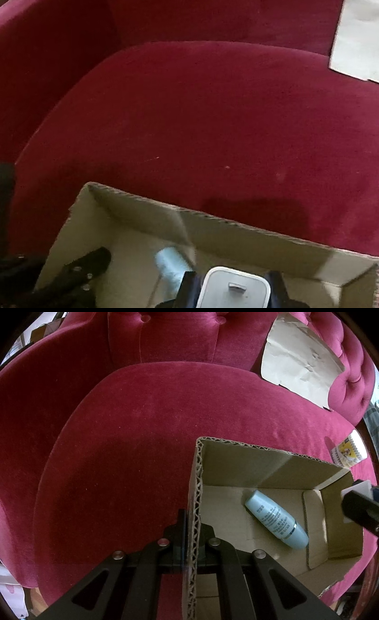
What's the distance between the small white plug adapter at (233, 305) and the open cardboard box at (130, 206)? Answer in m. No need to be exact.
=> Around 0.12 m
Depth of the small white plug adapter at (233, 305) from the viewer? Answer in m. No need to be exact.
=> Around 0.09 m
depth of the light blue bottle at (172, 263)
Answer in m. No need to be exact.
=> Around 0.19 m
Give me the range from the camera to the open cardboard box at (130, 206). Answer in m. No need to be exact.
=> Around 0.19 m
